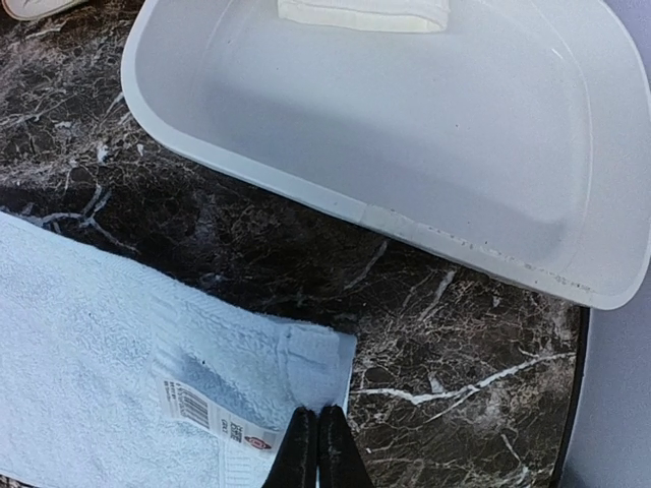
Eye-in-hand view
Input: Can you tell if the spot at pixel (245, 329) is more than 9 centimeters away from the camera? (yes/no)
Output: yes
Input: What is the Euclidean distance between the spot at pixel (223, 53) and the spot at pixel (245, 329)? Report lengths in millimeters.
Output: It comes to 184 millimeters.
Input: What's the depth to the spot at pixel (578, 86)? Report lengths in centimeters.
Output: 25 centimeters or so.
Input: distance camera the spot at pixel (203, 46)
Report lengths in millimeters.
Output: Approximately 199 millimeters.
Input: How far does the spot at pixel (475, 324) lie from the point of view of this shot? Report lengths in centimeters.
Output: It's 23 centimeters away.
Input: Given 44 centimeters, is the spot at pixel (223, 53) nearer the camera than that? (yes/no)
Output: yes
